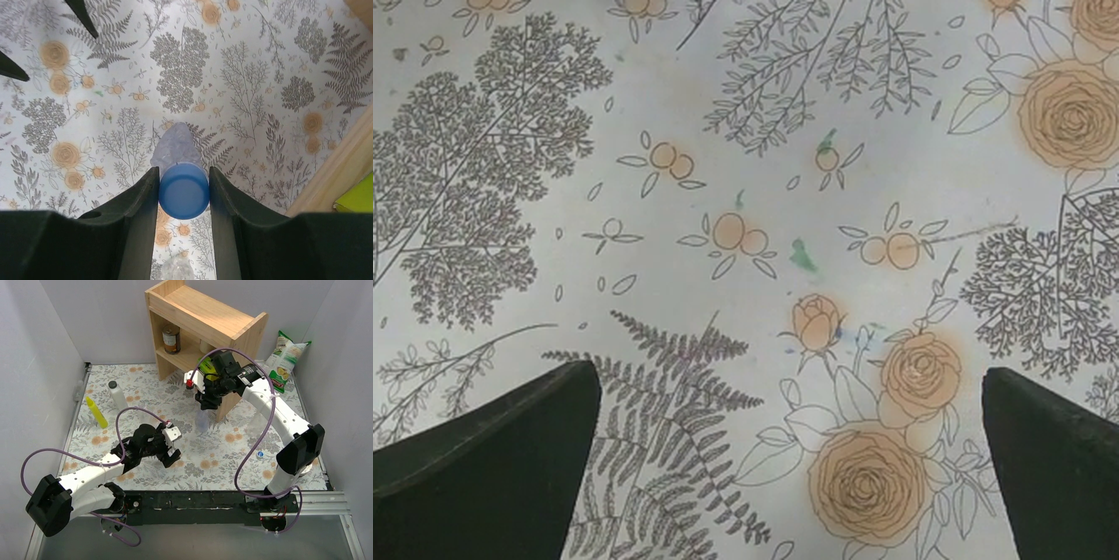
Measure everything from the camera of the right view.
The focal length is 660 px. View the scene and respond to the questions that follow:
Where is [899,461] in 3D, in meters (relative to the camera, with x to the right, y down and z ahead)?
(0.052, 0.061, 0.215)

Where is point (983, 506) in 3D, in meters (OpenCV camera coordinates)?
(0.079, 0.075, 0.209)

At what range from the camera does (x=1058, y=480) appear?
0.334ft

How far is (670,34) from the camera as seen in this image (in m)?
0.246

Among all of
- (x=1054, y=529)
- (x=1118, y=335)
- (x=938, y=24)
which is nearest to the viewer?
(x=1054, y=529)

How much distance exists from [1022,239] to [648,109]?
0.460 ft

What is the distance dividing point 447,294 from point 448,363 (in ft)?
0.080

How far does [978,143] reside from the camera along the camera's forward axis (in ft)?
0.745

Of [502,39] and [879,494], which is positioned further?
[502,39]

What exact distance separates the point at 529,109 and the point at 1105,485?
0.226 m

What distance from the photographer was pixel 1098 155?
222mm

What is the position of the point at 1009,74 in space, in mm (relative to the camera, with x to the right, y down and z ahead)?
(94, -73, 230)

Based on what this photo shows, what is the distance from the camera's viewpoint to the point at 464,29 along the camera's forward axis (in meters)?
0.256

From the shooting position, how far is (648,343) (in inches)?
9.07

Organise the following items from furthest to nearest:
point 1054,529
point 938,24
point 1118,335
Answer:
point 938,24 > point 1118,335 > point 1054,529

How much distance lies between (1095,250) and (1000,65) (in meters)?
0.074

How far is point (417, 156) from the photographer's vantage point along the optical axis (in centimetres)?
25.1

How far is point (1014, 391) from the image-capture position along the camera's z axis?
4.87 inches

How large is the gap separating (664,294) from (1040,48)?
6.30 inches

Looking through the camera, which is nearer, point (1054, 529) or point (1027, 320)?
point (1054, 529)

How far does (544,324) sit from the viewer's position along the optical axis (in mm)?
236

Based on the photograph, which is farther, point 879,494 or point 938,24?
point 938,24

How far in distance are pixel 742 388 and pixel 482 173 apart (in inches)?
4.83
